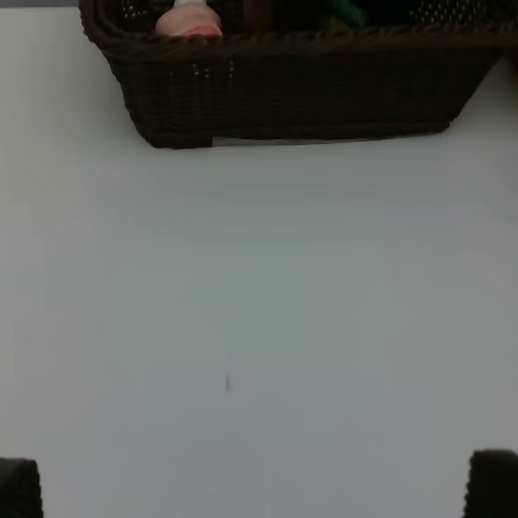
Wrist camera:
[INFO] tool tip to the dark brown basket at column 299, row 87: 42.5 cm
